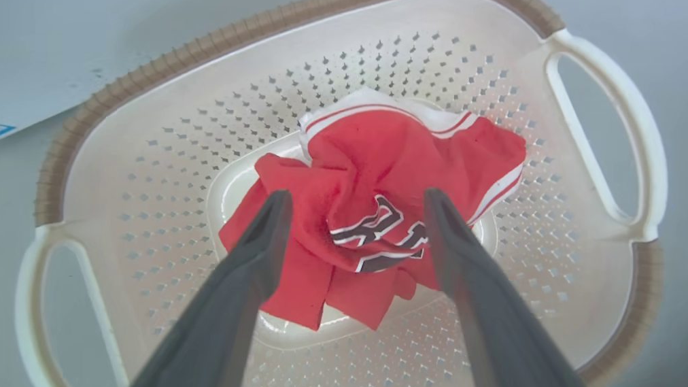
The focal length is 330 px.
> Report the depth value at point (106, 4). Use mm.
217 mm
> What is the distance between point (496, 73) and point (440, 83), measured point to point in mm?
50 mm
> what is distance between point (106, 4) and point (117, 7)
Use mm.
7 mm
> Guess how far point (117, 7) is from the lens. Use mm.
223 mm
